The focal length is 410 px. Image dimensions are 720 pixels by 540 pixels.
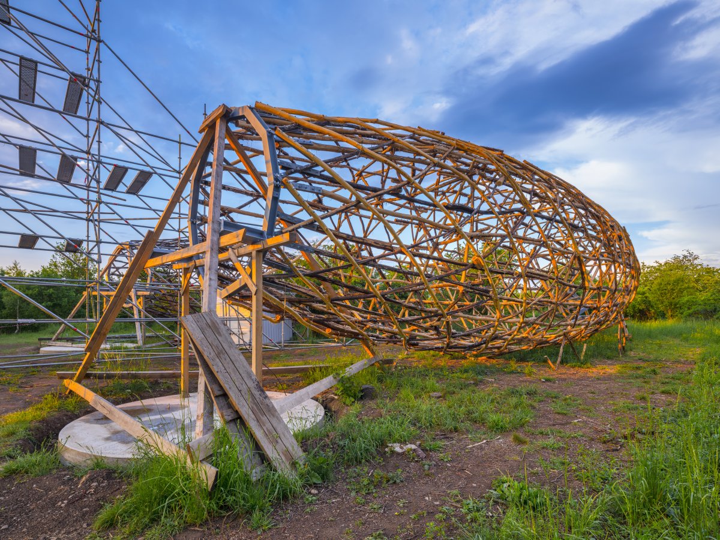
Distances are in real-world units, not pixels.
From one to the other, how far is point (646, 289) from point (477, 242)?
665 inches

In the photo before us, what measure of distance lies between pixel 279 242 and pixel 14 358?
8.54 meters

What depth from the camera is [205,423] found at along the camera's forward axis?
287cm

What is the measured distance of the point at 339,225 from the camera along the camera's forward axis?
6559mm

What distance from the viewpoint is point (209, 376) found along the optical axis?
9.29ft

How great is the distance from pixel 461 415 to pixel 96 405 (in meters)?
3.61

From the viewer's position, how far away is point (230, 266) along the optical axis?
5.04m

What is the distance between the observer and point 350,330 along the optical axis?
17.4ft

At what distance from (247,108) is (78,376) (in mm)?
3525

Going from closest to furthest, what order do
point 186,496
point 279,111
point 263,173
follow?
point 186,496 < point 279,111 < point 263,173

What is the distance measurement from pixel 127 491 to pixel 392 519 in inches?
77.7

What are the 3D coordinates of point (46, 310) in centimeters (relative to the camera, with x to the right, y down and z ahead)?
(-514, 66, 665)

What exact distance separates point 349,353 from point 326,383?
5.11 metres

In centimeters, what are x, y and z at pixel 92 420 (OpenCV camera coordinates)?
(-298, 167, 451)

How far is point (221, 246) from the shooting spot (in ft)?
11.5

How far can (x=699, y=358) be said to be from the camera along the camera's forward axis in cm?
691

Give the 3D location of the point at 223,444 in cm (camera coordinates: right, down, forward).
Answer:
(-89, 114, 265)

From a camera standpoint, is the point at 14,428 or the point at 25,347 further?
the point at 25,347

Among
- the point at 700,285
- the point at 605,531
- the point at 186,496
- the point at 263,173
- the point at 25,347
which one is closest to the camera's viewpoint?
the point at 605,531

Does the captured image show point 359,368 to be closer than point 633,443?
No

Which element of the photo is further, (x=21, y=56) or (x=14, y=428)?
(x=21, y=56)

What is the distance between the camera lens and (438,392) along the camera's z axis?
5.17m

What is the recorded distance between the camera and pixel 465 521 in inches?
88.3
